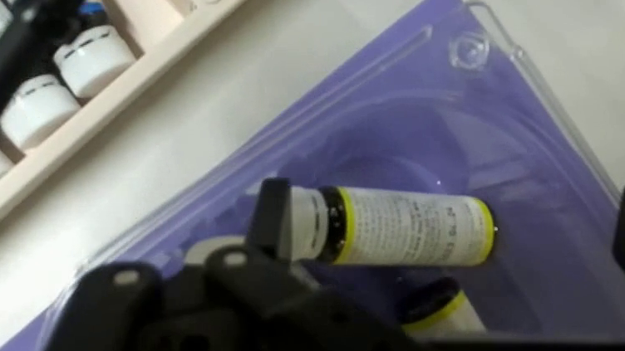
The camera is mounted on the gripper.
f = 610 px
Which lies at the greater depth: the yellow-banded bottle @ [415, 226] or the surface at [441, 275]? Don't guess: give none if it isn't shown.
the surface at [441, 275]
